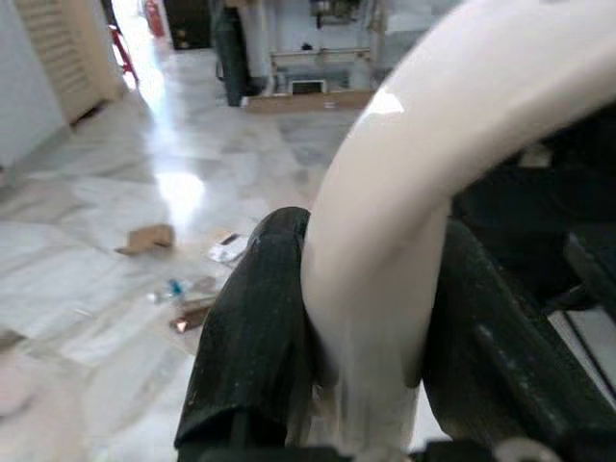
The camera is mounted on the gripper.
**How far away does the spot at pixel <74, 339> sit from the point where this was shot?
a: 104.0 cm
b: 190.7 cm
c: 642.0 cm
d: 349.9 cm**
a

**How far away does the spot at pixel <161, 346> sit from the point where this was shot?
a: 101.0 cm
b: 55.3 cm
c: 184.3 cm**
a

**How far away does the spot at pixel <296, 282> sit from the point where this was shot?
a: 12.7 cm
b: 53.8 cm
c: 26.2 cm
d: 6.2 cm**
d

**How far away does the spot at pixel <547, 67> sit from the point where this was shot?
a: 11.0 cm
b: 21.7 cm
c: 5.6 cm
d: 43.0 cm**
c

